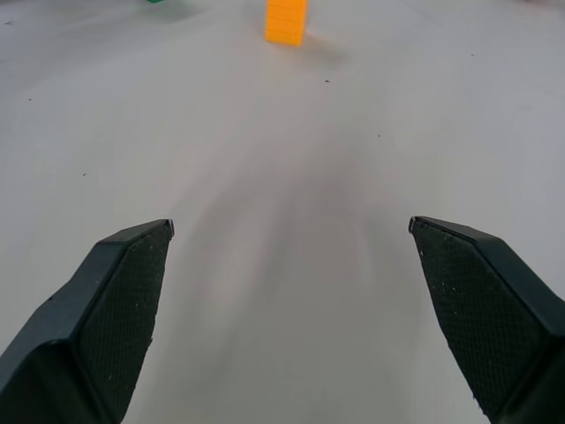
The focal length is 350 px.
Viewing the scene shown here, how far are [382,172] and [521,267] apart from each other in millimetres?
147

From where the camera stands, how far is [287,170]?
20.7 cm

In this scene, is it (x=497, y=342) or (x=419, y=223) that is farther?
(x=419, y=223)

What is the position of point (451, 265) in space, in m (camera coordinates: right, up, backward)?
(0.042, -0.013, -0.082)

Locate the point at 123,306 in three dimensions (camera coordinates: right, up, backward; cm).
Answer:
(-3.0, -1.9, -6.9)

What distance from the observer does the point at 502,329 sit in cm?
6.4

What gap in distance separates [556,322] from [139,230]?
87mm

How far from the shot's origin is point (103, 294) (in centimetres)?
6.2

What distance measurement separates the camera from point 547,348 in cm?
5.6

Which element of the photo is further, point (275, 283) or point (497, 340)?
point (275, 283)

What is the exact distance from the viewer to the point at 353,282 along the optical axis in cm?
15.7

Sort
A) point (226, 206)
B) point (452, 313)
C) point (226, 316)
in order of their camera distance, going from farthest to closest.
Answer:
1. point (226, 206)
2. point (226, 316)
3. point (452, 313)

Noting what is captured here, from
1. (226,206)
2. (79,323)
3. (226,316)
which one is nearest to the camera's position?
(79,323)

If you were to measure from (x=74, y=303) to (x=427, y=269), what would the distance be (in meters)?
0.084

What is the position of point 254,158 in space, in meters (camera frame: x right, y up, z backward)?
(-0.012, 0.031, -0.211)

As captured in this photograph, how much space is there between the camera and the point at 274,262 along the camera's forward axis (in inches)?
6.49

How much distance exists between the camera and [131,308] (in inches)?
2.85

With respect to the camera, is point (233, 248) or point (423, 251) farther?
point (233, 248)

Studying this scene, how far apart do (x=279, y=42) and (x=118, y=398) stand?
299 millimetres

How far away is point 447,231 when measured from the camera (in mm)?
85

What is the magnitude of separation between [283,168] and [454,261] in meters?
0.137

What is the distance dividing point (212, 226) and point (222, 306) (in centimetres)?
4.4

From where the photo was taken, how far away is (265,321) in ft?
0.476
